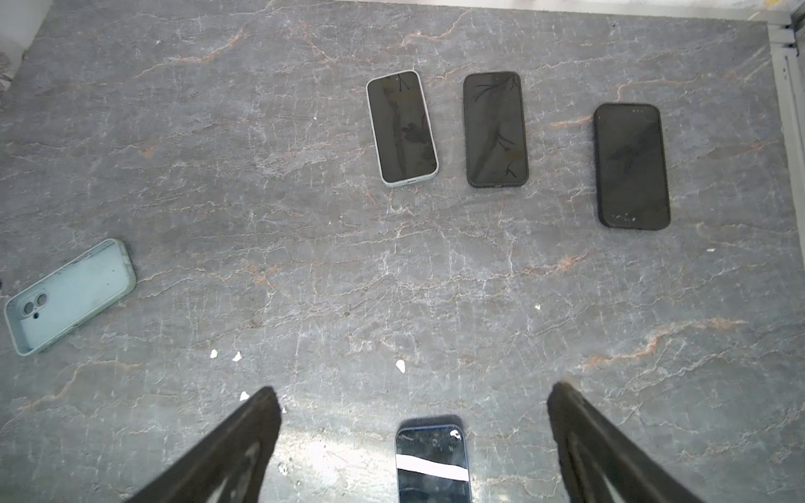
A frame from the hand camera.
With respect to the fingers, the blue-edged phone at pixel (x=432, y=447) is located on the right.
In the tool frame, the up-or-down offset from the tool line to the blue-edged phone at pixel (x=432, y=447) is 21 cm down.
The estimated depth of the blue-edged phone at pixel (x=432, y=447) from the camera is 29 cm.
